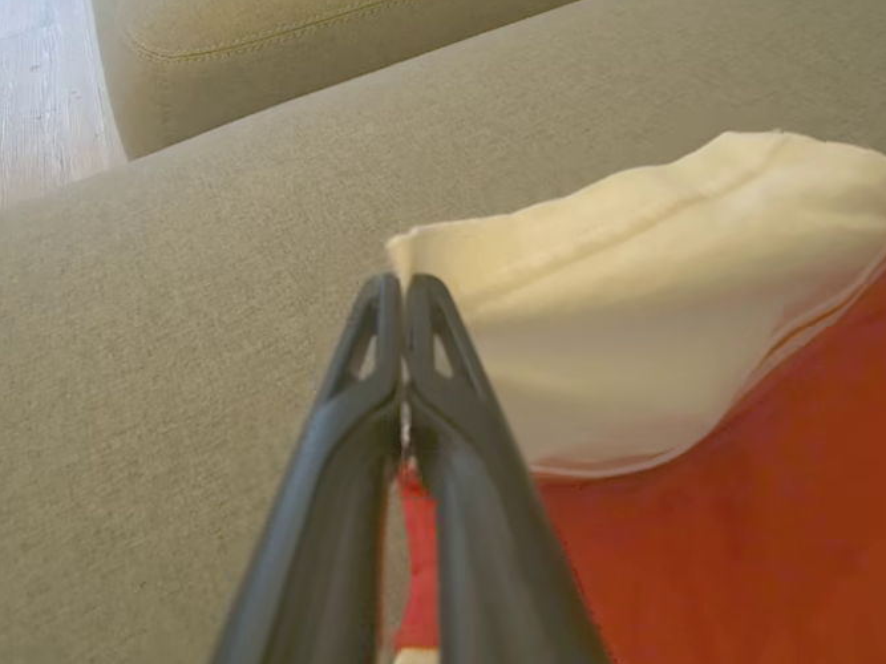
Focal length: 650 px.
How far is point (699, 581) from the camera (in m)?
0.16
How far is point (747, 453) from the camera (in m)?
0.18
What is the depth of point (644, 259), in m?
0.13
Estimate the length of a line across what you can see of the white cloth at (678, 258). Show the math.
Actual size: about 6.1 cm
Endpoints: (650, 166), (725, 412)
Size in the image = sqrt((725 - 650)^2 + (412 - 166)^2) = 257 px
